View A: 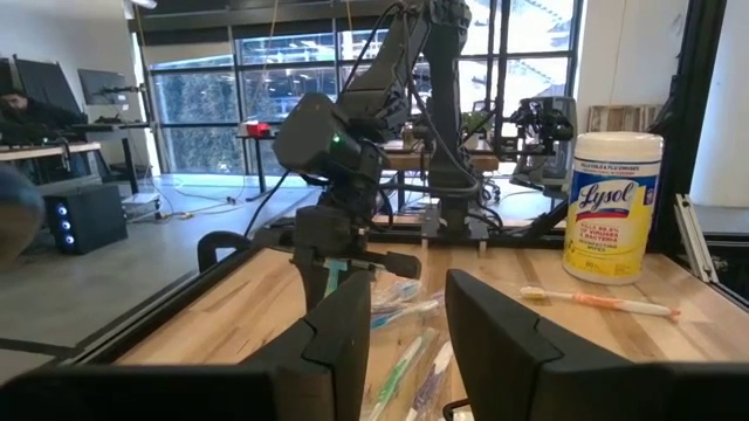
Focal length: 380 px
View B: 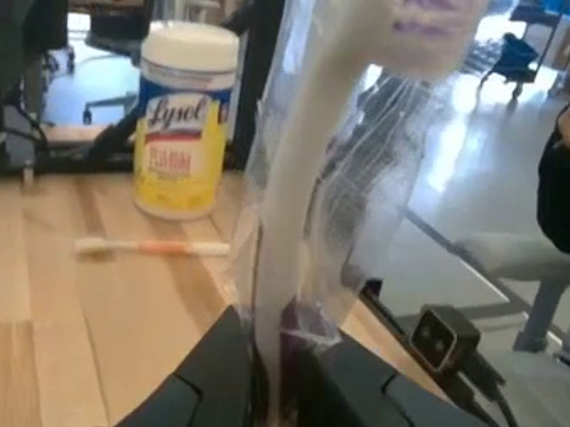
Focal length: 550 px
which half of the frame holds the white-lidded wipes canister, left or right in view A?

right

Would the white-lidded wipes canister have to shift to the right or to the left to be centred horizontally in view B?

right

